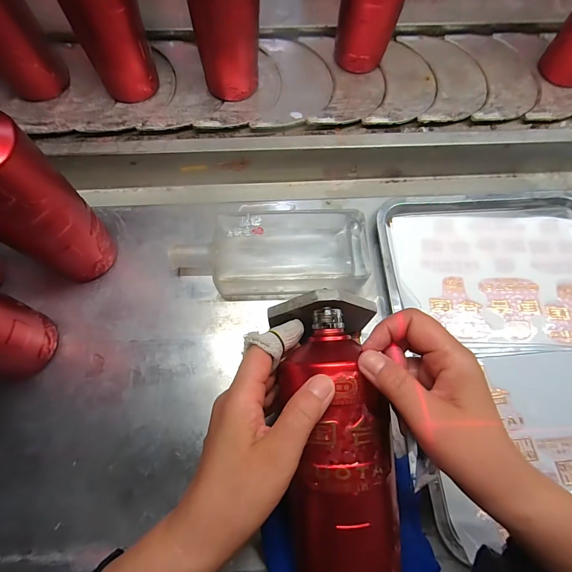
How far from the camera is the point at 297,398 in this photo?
0.686 feet

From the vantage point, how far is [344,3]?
1.411 feet

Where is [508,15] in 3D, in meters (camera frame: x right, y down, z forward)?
(0.353, -0.428, 0.517)

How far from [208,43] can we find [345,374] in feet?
1.406

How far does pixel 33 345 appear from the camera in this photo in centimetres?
33.3

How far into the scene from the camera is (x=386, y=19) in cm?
43.4

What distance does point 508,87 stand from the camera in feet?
1.591

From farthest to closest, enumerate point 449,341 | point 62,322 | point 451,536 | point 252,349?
point 62,322 → point 451,536 → point 252,349 → point 449,341

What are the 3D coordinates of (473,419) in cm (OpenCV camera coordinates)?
(11.0, 7.8, 19.1)

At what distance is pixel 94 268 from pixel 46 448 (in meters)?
0.195

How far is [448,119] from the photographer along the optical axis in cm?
45.6

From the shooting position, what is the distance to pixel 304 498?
230 mm

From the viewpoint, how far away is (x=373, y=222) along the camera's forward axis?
421 millimetres

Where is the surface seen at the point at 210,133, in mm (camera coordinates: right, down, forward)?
(-106, -212, 454)

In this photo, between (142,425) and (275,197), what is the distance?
0.340 m

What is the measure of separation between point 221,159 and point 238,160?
0.022 metres

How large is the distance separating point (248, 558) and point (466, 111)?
1.951 feet

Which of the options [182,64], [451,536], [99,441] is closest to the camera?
[451,536]

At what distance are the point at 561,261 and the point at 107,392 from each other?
0.562 metres

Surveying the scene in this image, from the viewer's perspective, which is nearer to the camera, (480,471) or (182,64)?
(480,471)

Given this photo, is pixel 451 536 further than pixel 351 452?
Yes

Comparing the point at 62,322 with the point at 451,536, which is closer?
the point at 451,536

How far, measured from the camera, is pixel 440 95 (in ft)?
1.576
